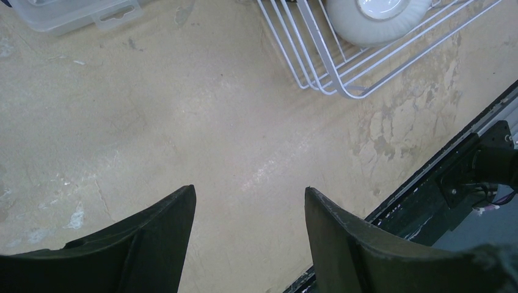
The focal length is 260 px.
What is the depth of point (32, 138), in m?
0.253
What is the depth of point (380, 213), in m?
0.423
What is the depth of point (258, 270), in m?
0.356
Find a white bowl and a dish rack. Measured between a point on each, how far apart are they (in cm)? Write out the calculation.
White bowl: at (371, 22), depth ≈ 27.9 cm
Dish rack: at (333, 66), depth ≈ 23.9 cm
Offset in the image plane ≈ 7.9 cm
Depth offset = 27.9 − 23.9 = 4.0 cm
Distance = √(offset in the image plane² + depth offset²) = √(7.9² + 4.0²) = 8.9 cm
